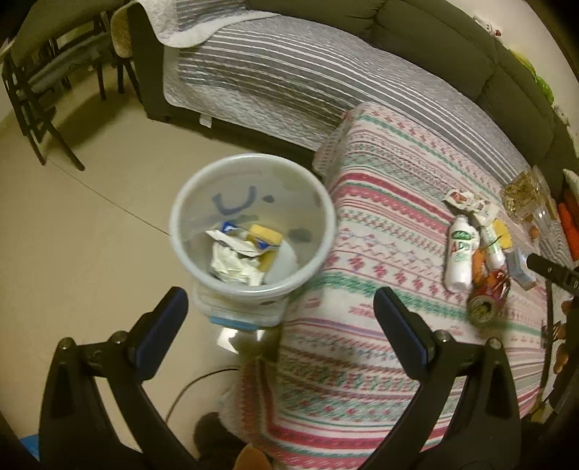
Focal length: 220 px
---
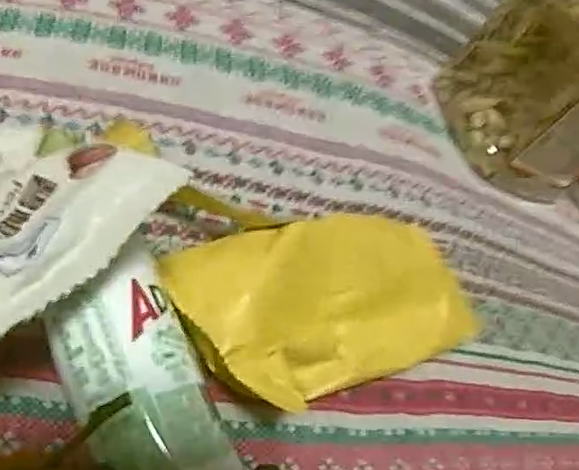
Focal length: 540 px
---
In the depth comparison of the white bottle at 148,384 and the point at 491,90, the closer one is the white bottle at 148,384.
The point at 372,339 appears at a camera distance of 18.7 centimetres.
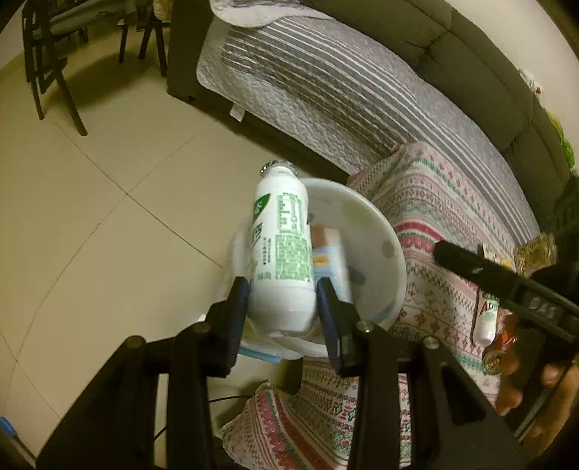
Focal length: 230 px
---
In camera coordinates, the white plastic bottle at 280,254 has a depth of 11.5 centimetres.
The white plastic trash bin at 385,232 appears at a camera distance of 25.1 centimetres.
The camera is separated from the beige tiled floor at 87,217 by 39.5 centimetres.
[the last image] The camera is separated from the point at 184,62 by 49.8 centimetres.
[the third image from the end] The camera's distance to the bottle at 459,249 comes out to 21.3 centimetres.
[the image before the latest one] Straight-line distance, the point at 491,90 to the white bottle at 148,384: 26.1 centimetres.
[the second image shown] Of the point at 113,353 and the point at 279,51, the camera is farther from the point at 279,51.
